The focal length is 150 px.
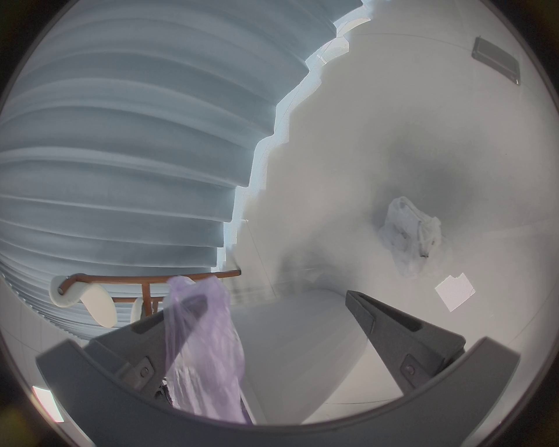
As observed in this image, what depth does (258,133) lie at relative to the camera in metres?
0.502

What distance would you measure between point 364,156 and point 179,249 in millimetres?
871

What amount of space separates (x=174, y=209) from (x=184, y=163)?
0.198 m

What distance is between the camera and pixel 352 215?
0.266 m

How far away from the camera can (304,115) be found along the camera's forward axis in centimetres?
37.0

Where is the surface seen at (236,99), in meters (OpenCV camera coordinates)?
(-0.121, -0.359, 0.342)

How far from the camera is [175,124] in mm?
360

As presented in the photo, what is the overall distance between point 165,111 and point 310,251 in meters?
0.580

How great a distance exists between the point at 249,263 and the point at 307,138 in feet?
1.535

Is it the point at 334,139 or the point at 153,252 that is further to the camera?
the point at 153,252

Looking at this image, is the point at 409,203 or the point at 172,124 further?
the point at 172,124

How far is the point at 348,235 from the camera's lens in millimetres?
271

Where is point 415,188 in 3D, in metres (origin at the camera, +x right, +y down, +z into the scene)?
(0.207, -0.057, 0.177)

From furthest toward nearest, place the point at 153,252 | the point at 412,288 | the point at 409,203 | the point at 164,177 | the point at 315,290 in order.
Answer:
the point at 153,252 > the point at 164,177 > the point at 315,290 > the point at 412,288 > the point at 409,203

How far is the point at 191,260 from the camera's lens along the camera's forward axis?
76.8 centimetres

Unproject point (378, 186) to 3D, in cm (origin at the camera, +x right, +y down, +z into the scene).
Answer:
(17.1, -6.6, 22.5)

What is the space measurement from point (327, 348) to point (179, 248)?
81.2 cm

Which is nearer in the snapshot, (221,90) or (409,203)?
(409,203)

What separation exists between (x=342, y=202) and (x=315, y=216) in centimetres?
7.2

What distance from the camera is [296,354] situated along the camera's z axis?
129mm

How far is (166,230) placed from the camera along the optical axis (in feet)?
1.894

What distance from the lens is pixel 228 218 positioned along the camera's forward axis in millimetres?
655

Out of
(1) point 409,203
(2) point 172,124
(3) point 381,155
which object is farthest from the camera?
(2) point 172,124
